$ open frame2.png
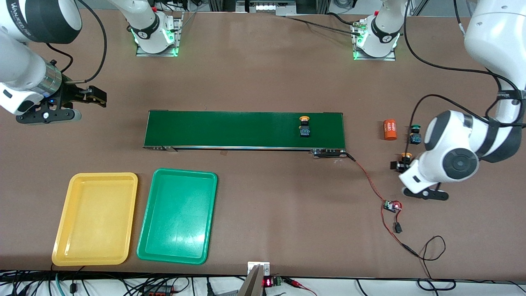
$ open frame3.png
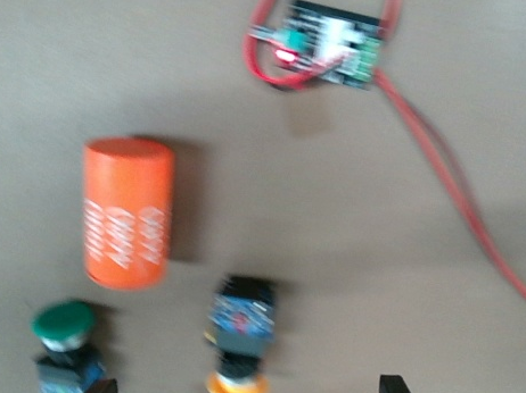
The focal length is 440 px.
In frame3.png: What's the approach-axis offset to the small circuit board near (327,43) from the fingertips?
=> Approximately 7.2 cm.
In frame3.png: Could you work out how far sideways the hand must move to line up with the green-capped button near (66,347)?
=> 13.5 cm left.
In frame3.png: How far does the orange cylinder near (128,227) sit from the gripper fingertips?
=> Approximately 12.4 cm.
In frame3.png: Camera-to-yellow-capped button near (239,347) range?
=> Approximately 27.5 cm.
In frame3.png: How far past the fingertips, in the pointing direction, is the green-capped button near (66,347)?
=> Approximately 13.3 cm.
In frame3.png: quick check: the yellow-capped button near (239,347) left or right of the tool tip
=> Left.
